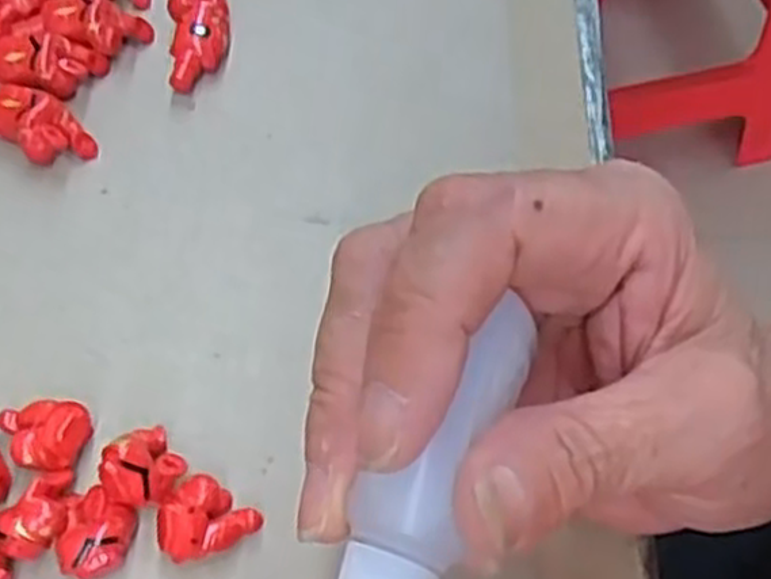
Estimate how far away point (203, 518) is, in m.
0.237
